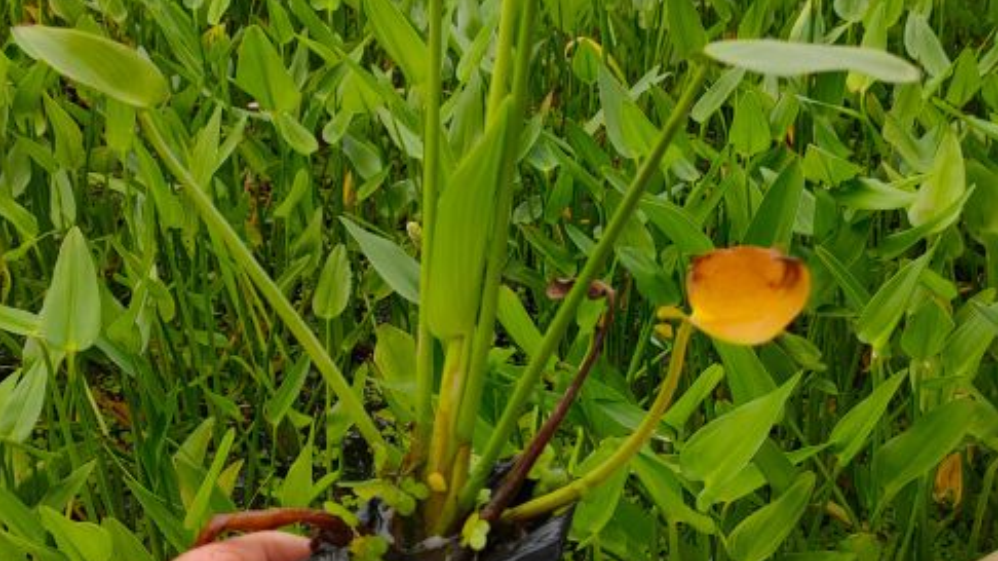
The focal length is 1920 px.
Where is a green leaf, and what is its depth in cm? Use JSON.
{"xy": [463, 235], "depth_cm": 59.7}
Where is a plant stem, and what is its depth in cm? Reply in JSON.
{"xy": [516, 120], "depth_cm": 61.0}
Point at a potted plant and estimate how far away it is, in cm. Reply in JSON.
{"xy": [469, 442], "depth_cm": 63.6}
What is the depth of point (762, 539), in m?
0.707
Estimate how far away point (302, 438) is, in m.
0.884
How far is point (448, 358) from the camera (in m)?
0.638
